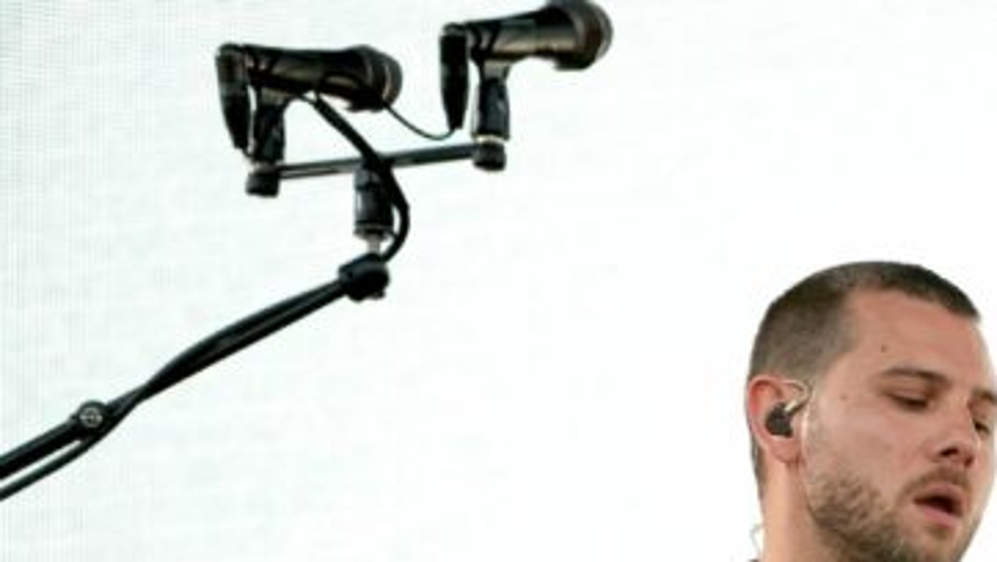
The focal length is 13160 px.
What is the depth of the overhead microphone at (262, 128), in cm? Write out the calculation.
Edges: (217, 91), (401, 91)
Real size across the view ≈ 13.6 cm
Size in the image = 401 − 217 = 184 px
Distance = focal length × real size ÷ size in the image = 13160 × 13.6 ÷ 184 = 972.7 cm
